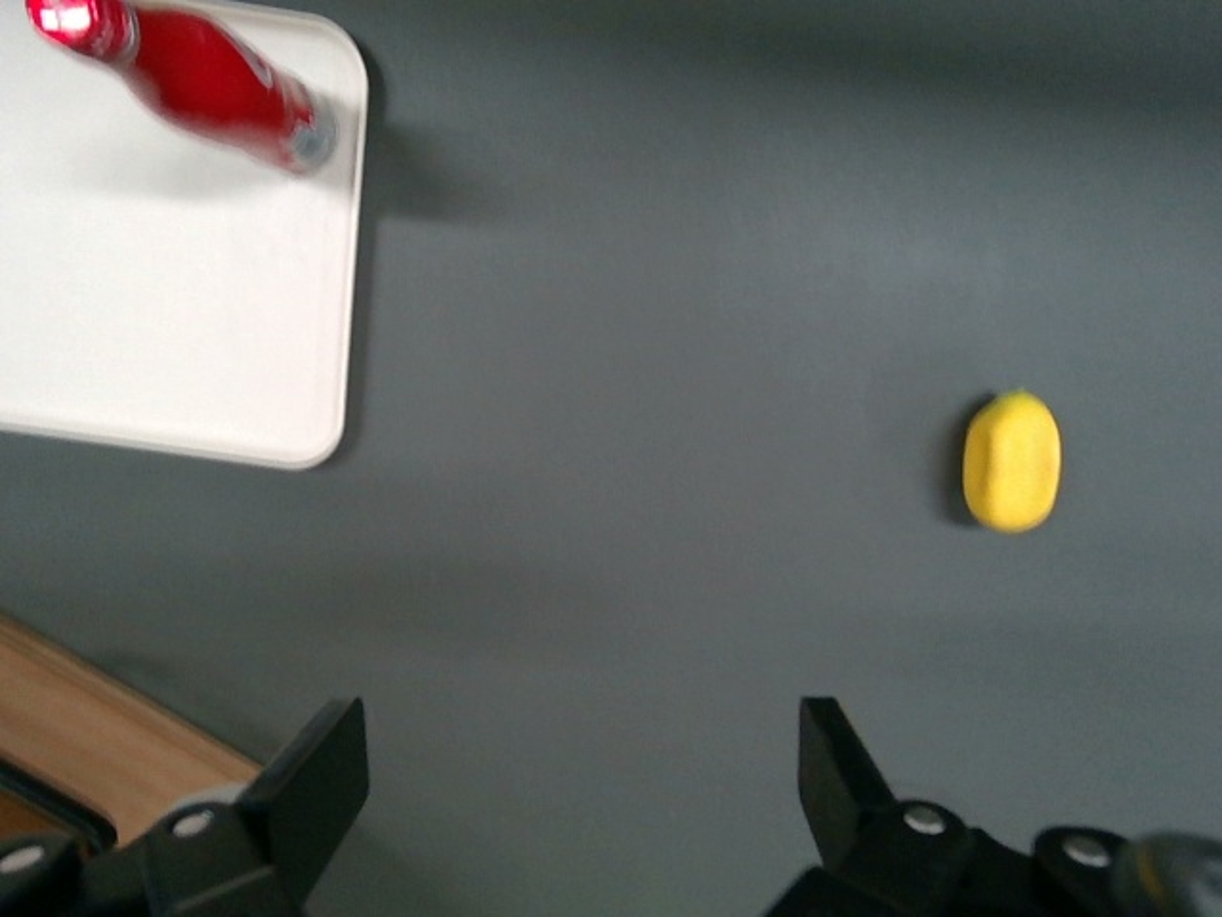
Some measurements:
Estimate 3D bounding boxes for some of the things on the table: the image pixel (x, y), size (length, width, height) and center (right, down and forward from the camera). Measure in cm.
1. yellow lemon: [1012, 447]; [8.3, 4.6, 4.8]; [24.3, 0.0, 45.3] cm

